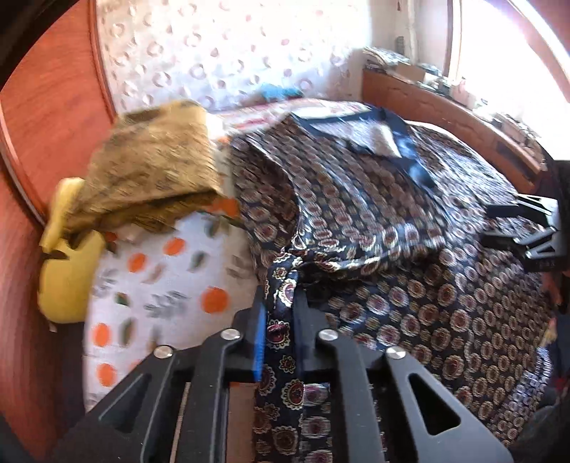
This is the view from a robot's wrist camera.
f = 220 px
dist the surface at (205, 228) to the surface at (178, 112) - 196 mm.
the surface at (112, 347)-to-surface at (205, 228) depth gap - 77 mm.
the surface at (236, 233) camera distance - 191 mm.
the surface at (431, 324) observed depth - 121 mm.
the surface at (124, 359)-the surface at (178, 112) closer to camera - The surface at (124, 359).
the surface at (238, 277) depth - 162 mm.
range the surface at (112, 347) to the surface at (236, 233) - 147 mm.
